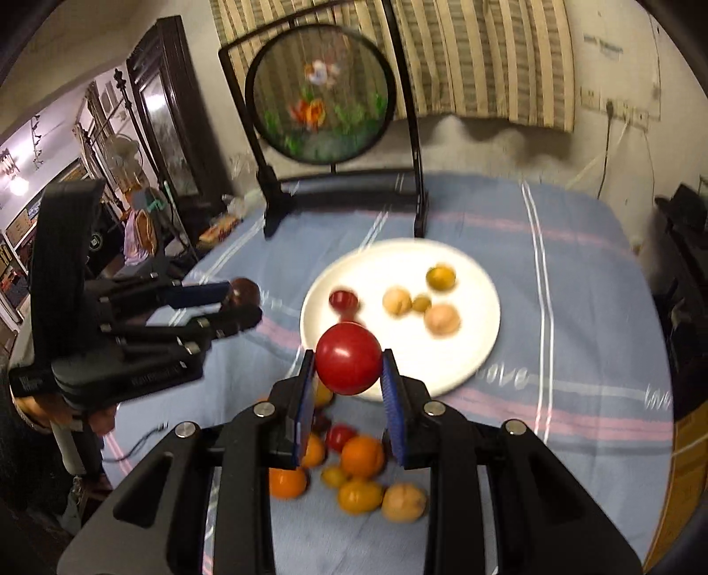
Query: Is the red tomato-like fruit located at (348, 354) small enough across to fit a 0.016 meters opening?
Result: no
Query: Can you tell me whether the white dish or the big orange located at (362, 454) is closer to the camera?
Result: big orange
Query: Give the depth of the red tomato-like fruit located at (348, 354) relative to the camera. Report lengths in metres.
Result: 0.109
